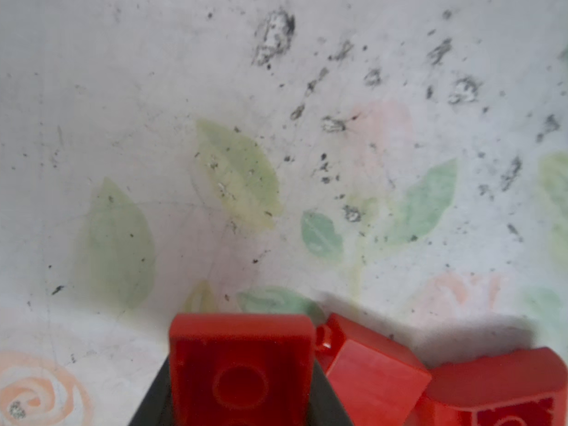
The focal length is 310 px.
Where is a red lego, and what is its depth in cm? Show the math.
Position in the image: (239, 361)
Edge pixels: (172, 395), (308, 395)
Size in the image = 308 - 172 = 136 px
Real size ~ 3.0 cm
Depth = focal length * real size / size in the image = 310 * 3.0 / 136 = 6.8 cm
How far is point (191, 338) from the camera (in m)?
0.063
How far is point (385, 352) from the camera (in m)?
0.110
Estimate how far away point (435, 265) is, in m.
0.119
